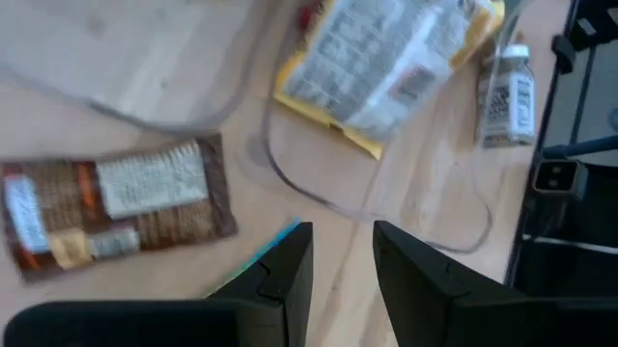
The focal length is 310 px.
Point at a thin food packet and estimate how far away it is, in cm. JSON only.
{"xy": [123, 203], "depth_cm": 17.3}
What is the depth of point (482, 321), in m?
0.049
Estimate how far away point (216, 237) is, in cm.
21.6
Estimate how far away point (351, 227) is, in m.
0.272
